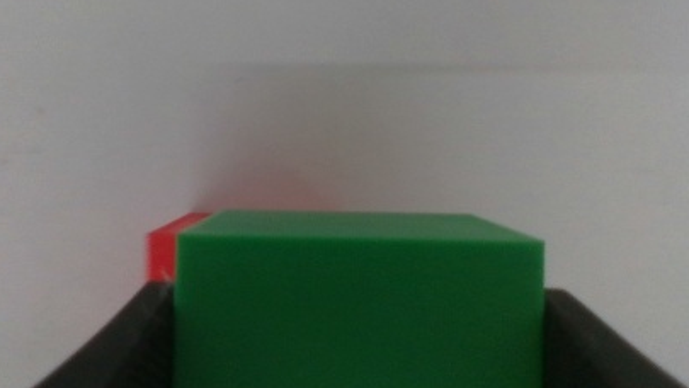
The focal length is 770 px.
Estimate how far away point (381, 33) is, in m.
0.239
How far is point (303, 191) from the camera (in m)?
0.241
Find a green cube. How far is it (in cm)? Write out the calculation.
Position in the image: (359, 317)
Endpoints: (176, 327), (541, 327)
Size in pixels = 541 - 176 = 365 px
Physical size: about 5.2 cm
Depth = focal length * physical size / size in pixels = 770 * 5.2 / 365 = 11.0 cm
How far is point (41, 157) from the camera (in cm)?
24.3
